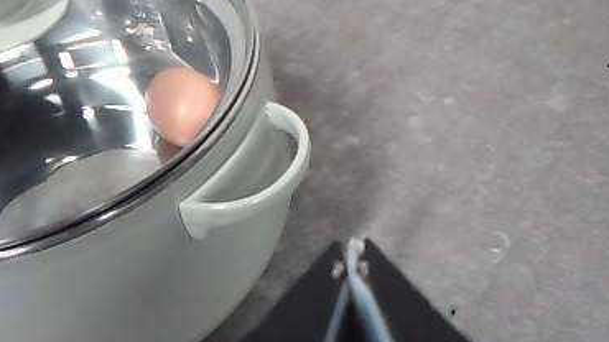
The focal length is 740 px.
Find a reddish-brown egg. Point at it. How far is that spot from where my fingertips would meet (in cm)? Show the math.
Where the fingertips would meet: pixel (351, 259), depth: about 13.4 cm
Reddish-brown egg: pixel (186, 102), depth: about 42.4 cm
Forward = object depth - fingertip depth = 42.4 - 13.4 = 29.0 cm
Right of the fingertips: about -9.5 cm
Down from the fingertips: about -3.4 cm
Total distance = sqrt(forward^2 + right^2 + down^2) = sqrt(29.0^2 + (-9.5)^2 + (-3.4)^2) = 30.7 cm
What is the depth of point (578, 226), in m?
0.44
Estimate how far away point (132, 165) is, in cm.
47.4
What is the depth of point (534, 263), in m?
0.42
